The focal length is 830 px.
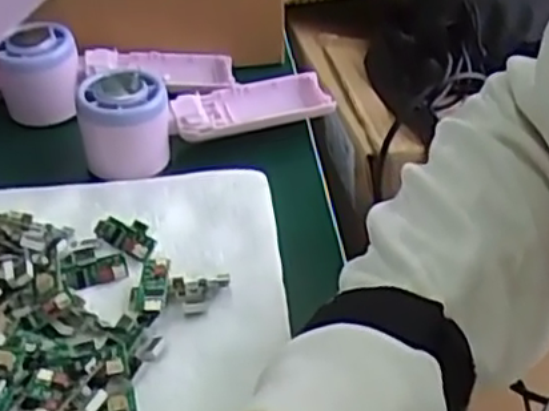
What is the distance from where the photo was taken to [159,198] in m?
0.50

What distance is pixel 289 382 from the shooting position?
0.29 metres

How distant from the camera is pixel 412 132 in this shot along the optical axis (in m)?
0.56

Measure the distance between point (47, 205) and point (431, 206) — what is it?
0.25 m

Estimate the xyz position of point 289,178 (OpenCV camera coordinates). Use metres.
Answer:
(0.011, -0.018, 0.571)

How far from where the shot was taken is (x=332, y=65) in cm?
67.7

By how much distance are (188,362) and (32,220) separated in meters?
0.13

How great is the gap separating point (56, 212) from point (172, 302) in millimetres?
107

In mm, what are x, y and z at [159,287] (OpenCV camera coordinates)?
(-59, 42, 433)

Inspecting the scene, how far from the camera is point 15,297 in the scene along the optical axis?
0.43m

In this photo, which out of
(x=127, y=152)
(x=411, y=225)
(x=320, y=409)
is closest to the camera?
(x=320, y=409)

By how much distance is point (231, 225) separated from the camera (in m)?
0.48

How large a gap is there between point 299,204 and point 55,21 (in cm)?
20.9

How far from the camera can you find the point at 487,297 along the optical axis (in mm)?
337

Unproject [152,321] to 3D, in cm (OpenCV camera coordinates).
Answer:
(-6.1, 5.8, 42.0)

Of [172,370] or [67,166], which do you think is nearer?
[172,370]

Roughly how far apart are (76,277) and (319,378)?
0.20 metres

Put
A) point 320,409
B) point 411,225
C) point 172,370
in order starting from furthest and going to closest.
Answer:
1. point 172,370
2. point 411,225
3. point 320,409

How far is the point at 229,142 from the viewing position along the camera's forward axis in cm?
54.9

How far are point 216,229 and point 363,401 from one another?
222mm

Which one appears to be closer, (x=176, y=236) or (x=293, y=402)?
(x=293, y=402)

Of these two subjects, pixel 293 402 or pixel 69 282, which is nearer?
pixel 293 402

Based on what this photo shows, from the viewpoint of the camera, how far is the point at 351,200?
0.65m
